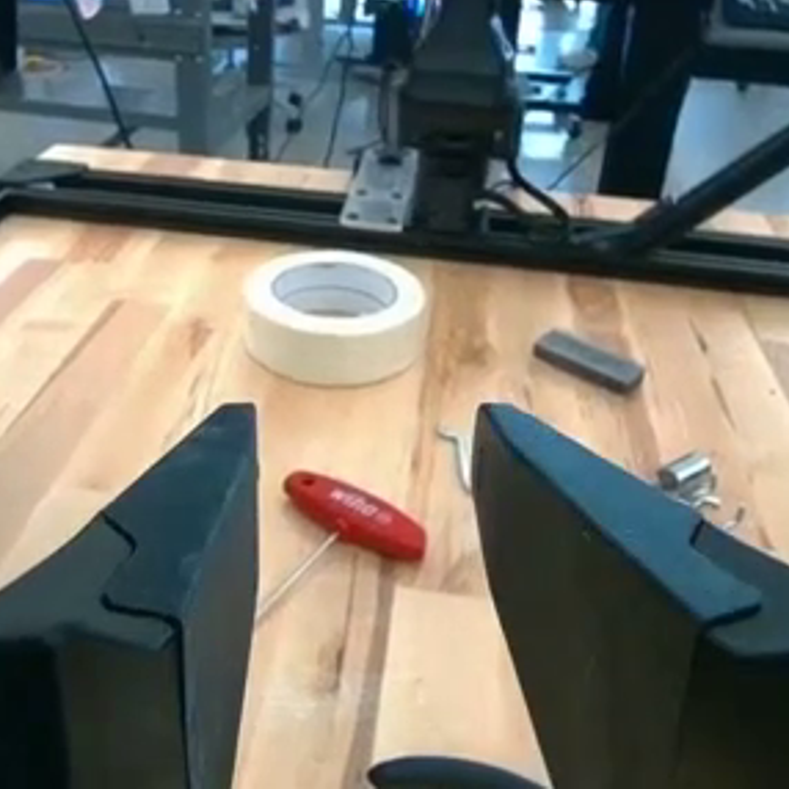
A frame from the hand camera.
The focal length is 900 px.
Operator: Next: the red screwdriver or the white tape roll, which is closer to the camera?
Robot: the red screwdriver
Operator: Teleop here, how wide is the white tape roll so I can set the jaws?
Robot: 107 millimeters
